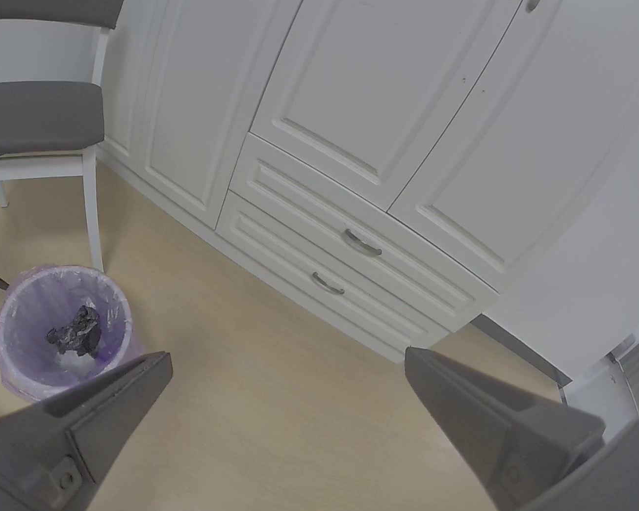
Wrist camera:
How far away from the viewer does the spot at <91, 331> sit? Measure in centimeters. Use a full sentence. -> Relative to the camera, the spot at <91, 331> sits at a depth of 34.0 centimeters.
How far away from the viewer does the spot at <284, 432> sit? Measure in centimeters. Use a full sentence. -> Relative to the camera, the spot at <284, 432> sits at a depth of 56.8 centimeters.
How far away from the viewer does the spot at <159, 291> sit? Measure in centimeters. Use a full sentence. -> Relative to the camera, the spot at <159, 291> sits at a depth of 64.3 centimeters.
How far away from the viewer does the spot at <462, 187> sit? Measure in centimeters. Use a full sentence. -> Relative to the camera, the spot at <462, 187> sits at a depth of 52.5 centimeters.
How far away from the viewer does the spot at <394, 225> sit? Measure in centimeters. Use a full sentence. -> Relative to the camera, the spot at <394, 225> sits at a depth of 61.3 centimeters.
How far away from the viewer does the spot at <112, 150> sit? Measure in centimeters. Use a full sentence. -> Relative to the camera, the spot at <112, 150> sits at a depth of 74.6 centimeters.
